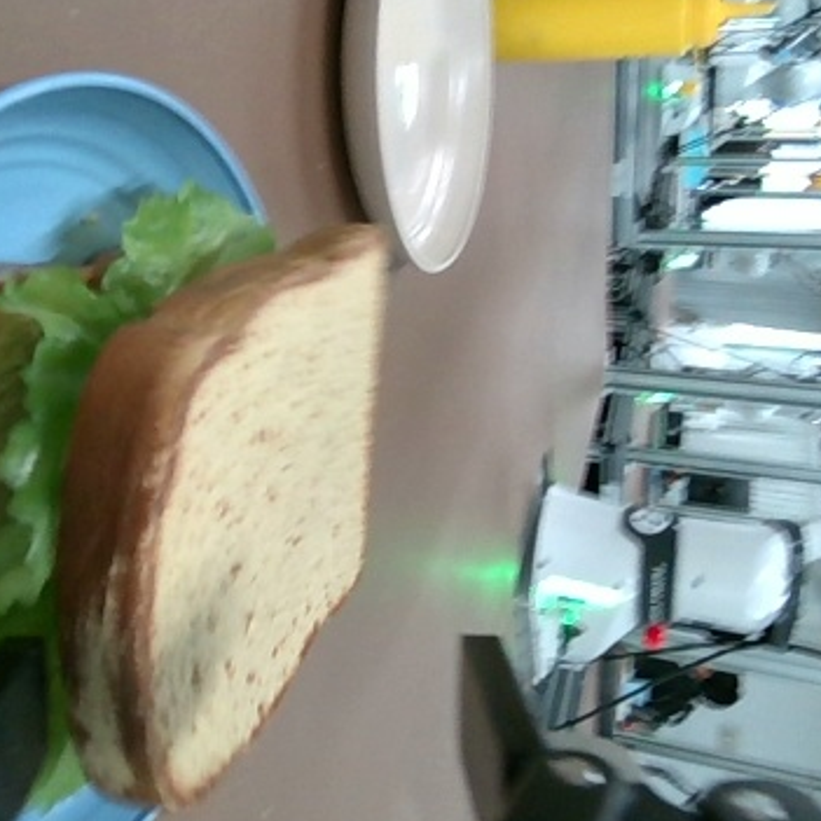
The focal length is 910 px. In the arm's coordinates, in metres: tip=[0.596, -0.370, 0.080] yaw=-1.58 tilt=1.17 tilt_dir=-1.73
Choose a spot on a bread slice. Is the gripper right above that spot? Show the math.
Bread slice: at (214, 522)
Where the gripper would land: (180, 652)
Gap right in the image ≈ 0.017 m
Gap up in the image ≈ 0.019 m
Image right, in the arm's axes = (cos(yaw), sin(yaw)) = (cos(-1.58), sin(-1.58)) = (-0.009, -1.000)
Image up, in the arm's axes = (-sin(yaw), cos(yaw)) = (1.000, -0.009)
Move = gap right × image right + gap up × image up = 0.017 × (-0.009, -1.000) + 0.019 × (1.000, -0.009) = (0.019, -0.017) m
Target = tip + move = (0.596, -0.370) + (0.019, -0.017) = (0.615, -0.387) m
Distance to move = √(0.019² + (-0.017)²) = 0.025 m
Lined up (within 0.02 m)? 0.025 ≥ 0.02, so no
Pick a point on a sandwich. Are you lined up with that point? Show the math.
Sandwich: at (108, 459)
Where the gripper would land: (180, 652)
Gap right in the image ≈ -0.005 m
Gap up in the image ≈ 0.039 m
Image right, in the arm's axes = (cos(yaw), sin(yaw)) = (cos(-1.58), sin(-1.58)) = (-0.009, -1.000)
Image up, in the arm's axes = (-sin(yaw), cos(yaw)) = (1.000, -0.009)
Move = gap right × image right + gap up × image up = -0.005 × (-0.009, -1.000) + 0.039 × (1.000, -0.009) = (0.039, 0.005) m
Target = tip + move = (0.596, -0.370) + (0.039, 0.005) = (0.635, -0.365) m
Distance to move = √(0.039² + 0.005²) = 0.039 m
Lined up (within 0.02 m)? 0.039 ≥ 0.02, so no
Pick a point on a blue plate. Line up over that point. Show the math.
Blue plate: at (31, 178)
Where the gripper would land: (180, 652)
Gap right in the image ≈ 0.044 m (as if seen from straight overhead; perspective puts the point's pixel left of the landing spot)
Gap up in the image ≈ 0.084 m
Image right, in the arm's axes = (cos(yaw), sin(yaw)) = (cos(-1.58), sin(-1.58)) = (-0.009, -1.000)
Image up, in the arm's axes = (-sin(yaw), cos(yaw)) = (1.000, -0.009)
Move = gap right × image right + gap up × image up = 0.044 × (-0.009, -1.000) + 0.084 × (1.000, -0.009) = (0.084, -0.045) m
Target = tip + move = (0.596, -0.370) + (0.084, -0.045) = (0.680, -0.415) m
Distance to move = √(0.084² + (-0.045)²) = 0.095 m
Lined up before moving (within 0.02 m)? 0.095 ≥ 0.02, so no
